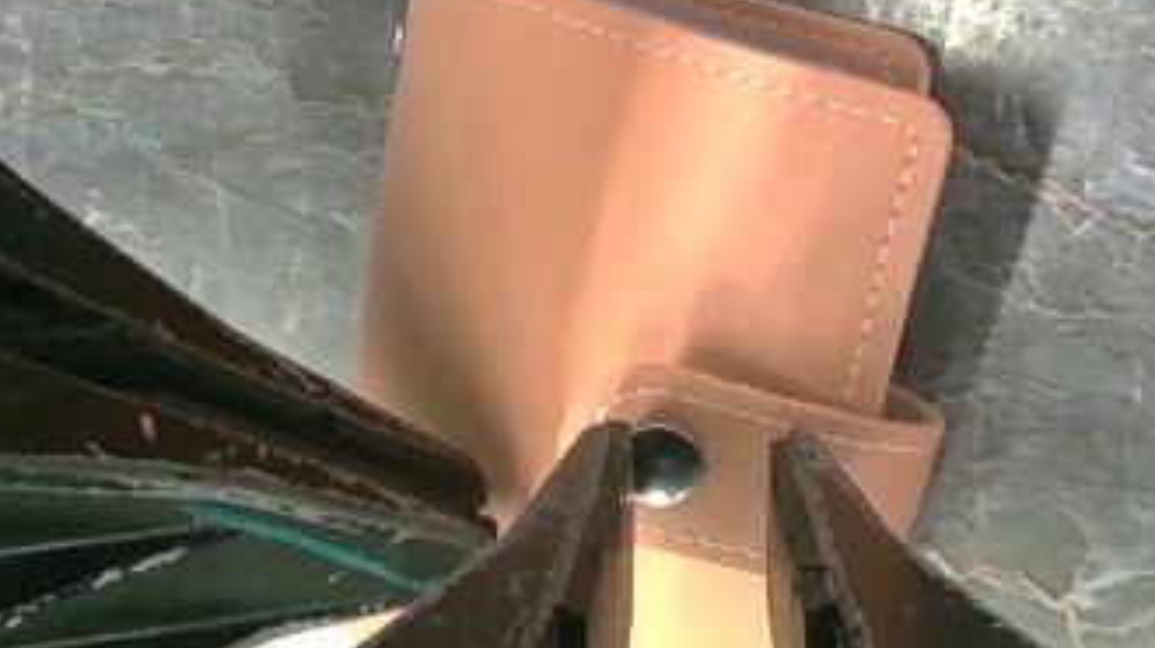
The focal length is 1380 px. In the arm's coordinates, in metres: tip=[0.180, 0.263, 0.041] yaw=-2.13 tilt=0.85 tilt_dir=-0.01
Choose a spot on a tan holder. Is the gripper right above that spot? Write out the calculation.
Tan holder: at (663, 187)
Going straight down, the gripper lands at: (725, 441)
Error right in the picture ≈ -0.009 m
Error up in the picture ≈ 0.028 m
Picture right, in the arm's axes = (cos(yaw), sin(yaw)) = (cos(-2.13), sin(-2.13)) = (-0.531, -0.848)
Picture up, in the arm's axes = (-sin(yaw), cos(yaw)) = (0.848, -0.531)
Move = error right × picture right + error up × picture up = -0.009 × (-0.531, -0.848) + 0.028 × (0.848, -0.531) = (0.029, -0.007) m
Target = tip + move = (0.180, 0.263) + (0.029, -0.007) = (0.209, 0.256) m
Distance to move = √(0.029² + (-0.007)²) = 0.030 m
Lined up (within 0.02 m)? 0.030 ≥ 0.02, so no
